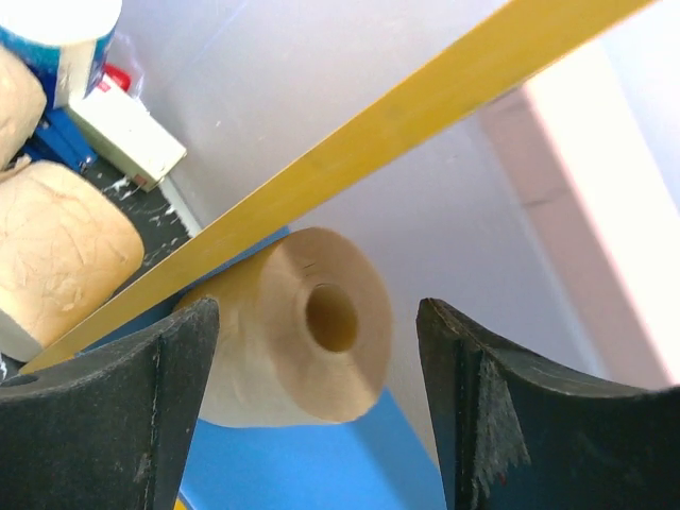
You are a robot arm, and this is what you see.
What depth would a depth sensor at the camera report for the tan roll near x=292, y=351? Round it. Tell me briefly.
Somewhere near 0.21 m.
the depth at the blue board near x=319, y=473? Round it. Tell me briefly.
Approximately 0.33 m.
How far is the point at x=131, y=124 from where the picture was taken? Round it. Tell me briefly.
0.43 m.
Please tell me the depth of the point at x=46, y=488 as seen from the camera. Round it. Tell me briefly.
Looks like 0.06 m.
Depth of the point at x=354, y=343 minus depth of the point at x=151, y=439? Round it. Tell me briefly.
Around 0.15 m deeper.
